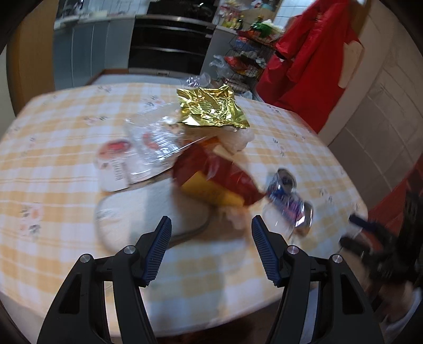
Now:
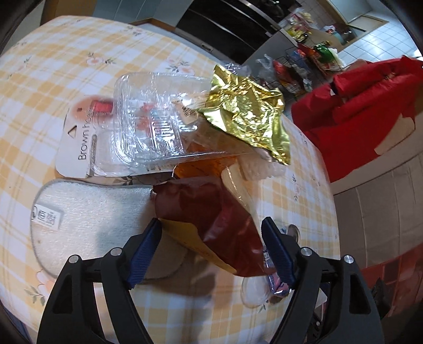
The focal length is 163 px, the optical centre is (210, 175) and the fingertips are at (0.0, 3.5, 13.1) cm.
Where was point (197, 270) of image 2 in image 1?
[222, 220]
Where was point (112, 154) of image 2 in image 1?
[140, 167]
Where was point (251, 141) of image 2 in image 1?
[218, 124]
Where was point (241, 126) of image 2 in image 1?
[208, 119]
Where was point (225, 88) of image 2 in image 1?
[189, 102]
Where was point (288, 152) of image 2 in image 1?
[245, 120]
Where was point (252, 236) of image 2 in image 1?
[239, 174]
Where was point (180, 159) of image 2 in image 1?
[179, 152]
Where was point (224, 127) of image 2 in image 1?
[197, 124]
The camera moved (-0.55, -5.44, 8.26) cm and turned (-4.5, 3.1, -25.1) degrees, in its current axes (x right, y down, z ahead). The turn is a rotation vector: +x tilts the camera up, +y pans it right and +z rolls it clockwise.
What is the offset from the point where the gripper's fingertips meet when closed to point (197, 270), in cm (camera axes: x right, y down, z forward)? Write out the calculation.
Match in image 1: (222, 220)
Lens distortion: too large to triangulate
Depth by eye ≈ 15.3 cm
Right of the camera ≈ -1.4 cm
Down from the camera ≈ 10.1 cm
Offset = (right, down, depth) − fingertips = (-1.4, 10.1, 15.3) − (0.0, 3.5, 13.1) = (-1.4, 6.6, 2.2) cm
If I closed now, would that point be between the fingertips? no
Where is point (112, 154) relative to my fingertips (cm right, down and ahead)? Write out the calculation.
Match in image 1: (140, 167)
Lens distortion: large, but it has little effect on this depth
Without the rotation = (140, 167) rotated by (4.5, -3.1, 25.1) degrees = (142, 122)
Parallax in y = 122 − 154 = -32 px
Pixels from centre = 122 − 175 = -53 px
Depth = (focal length × move down − pixels from centre × move ahead) / parallax = (163 × (-5.44) − (-53) × 8.26) / (-32) = (-886.72 − (-437.78)) / (-32) = -448.94 / (-32) = 14.0 cm
Right of the camera ≈ -9.8 cm
Down from the camera ≈ -2.1 cm
Offset = (right, down, depth) − fingertips = (-9.8, -2.1, 14.0) − (0.0, 3.5, 13.1) = (-9.8, -5.6, 0.9) cm
If I closed now, would that point be between the fingertips? no
